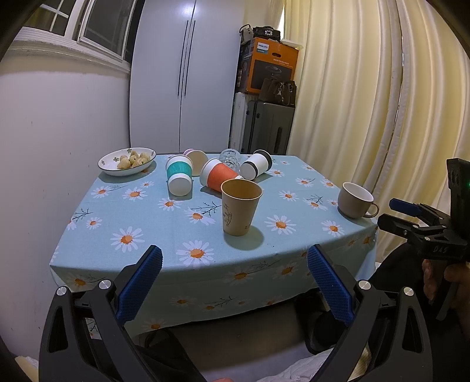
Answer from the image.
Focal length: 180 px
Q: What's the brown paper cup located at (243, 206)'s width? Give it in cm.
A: 5.7 centimeters
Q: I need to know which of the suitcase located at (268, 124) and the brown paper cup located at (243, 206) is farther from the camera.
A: the suitcase
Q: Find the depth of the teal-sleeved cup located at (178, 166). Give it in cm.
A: 41.4 centimeters
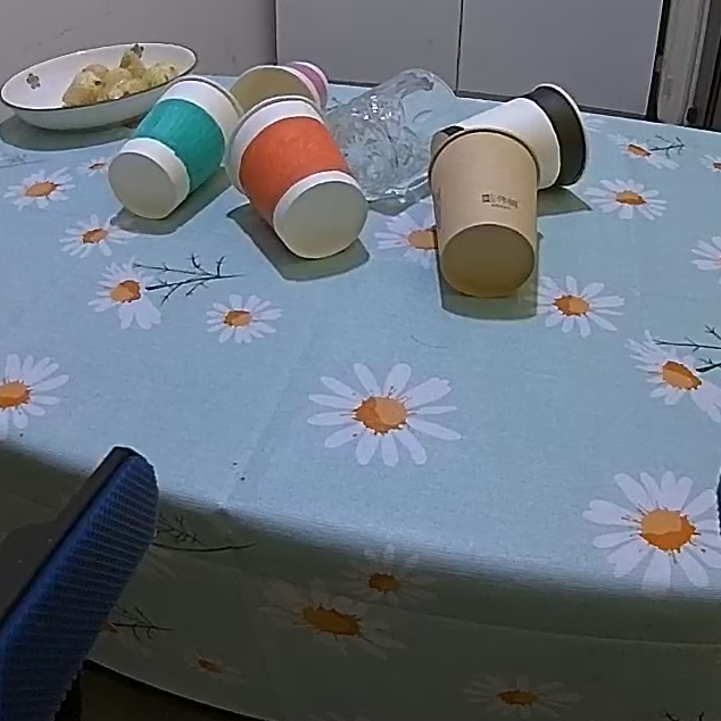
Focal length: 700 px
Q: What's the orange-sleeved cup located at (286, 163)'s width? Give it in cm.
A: 6.0 centimeters
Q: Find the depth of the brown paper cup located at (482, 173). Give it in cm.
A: 38.9 centimeters
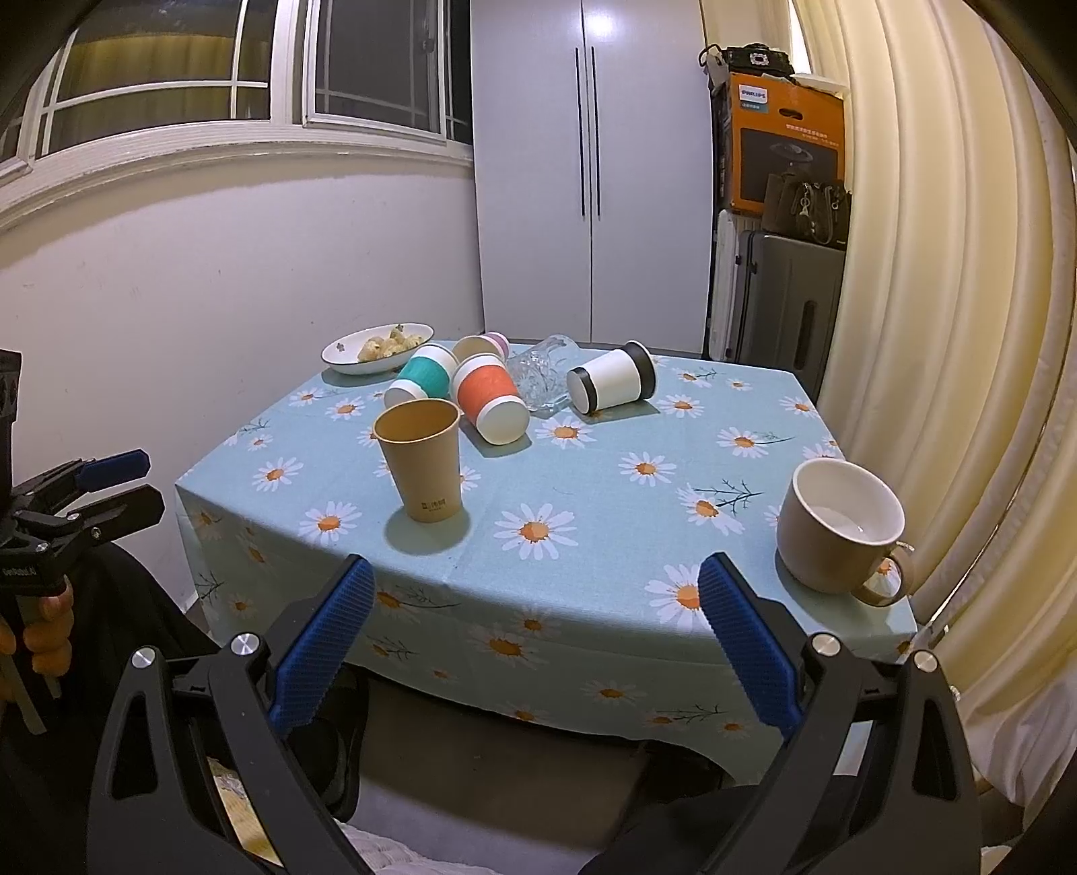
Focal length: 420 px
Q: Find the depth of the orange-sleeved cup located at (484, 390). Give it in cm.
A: 42.5 centimeters
